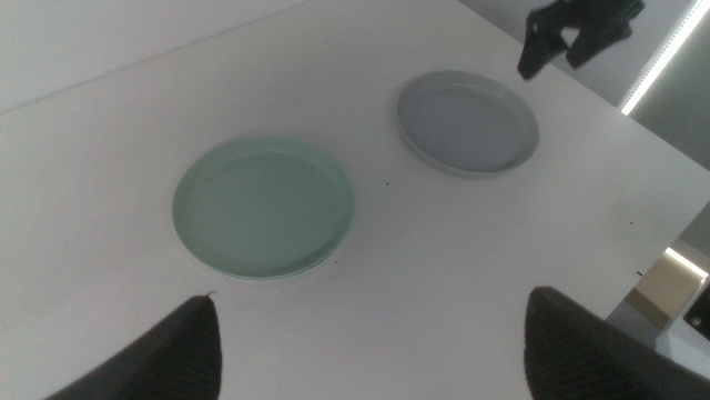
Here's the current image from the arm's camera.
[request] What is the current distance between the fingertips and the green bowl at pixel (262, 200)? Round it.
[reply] 44 centimeters
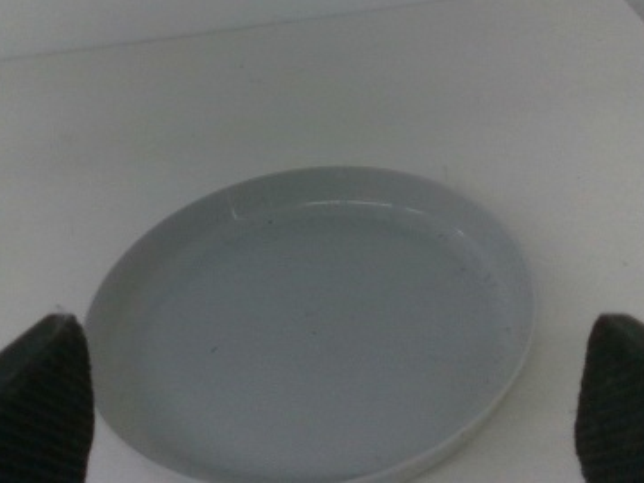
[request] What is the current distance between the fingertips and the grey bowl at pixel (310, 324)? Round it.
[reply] 23 centimeters
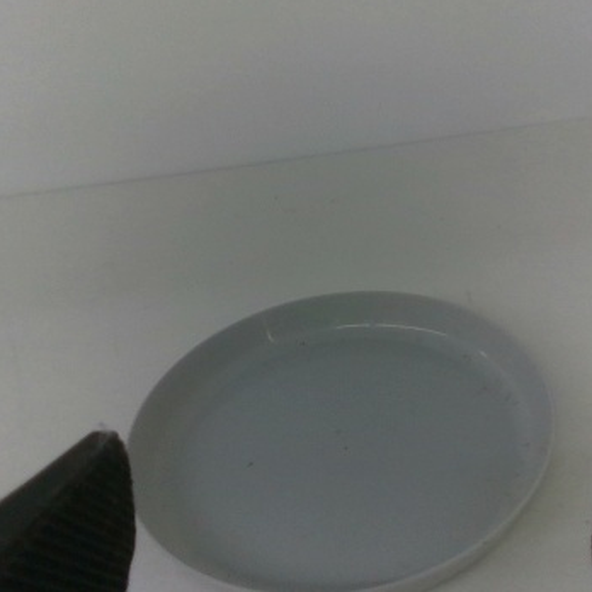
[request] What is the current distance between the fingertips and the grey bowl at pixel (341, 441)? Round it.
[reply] 23 centimeters
